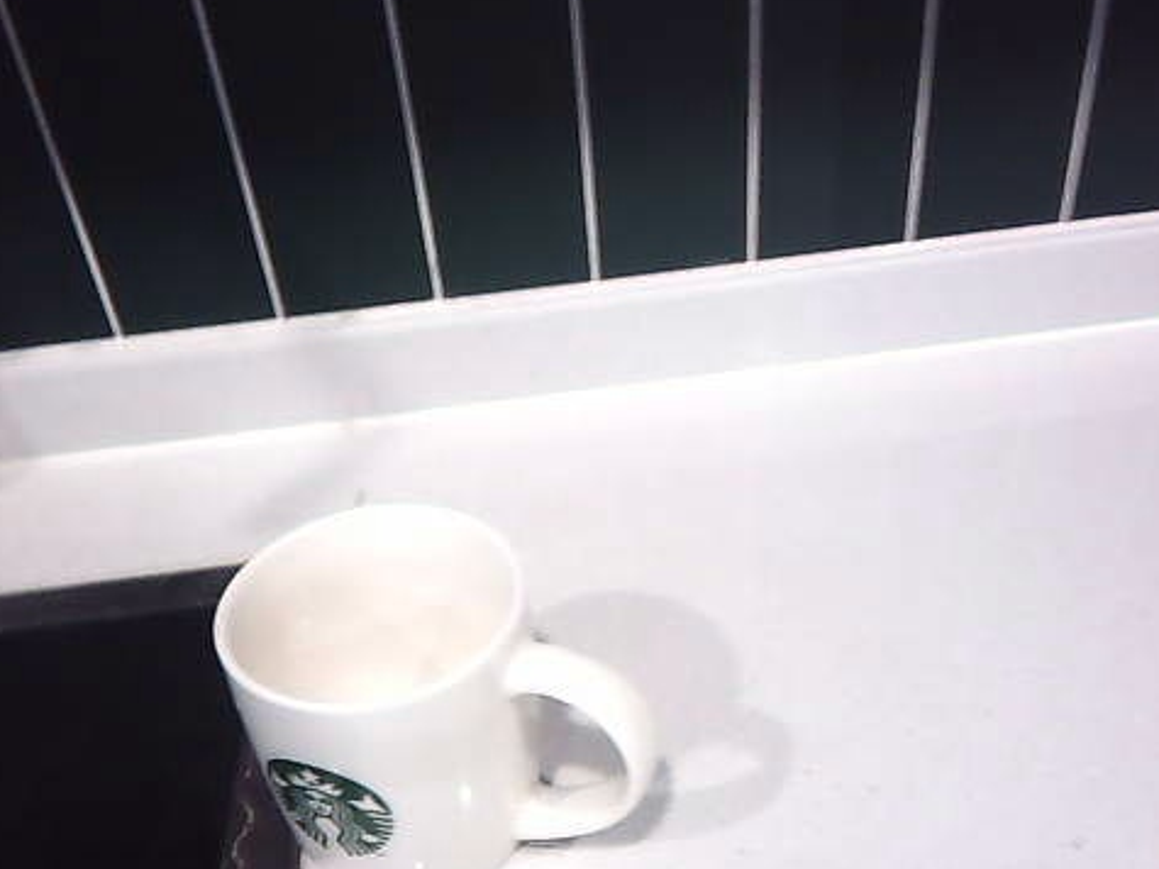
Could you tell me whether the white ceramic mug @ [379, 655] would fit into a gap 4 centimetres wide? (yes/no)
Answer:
No
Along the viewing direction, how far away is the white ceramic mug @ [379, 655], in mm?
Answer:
353 millimetres
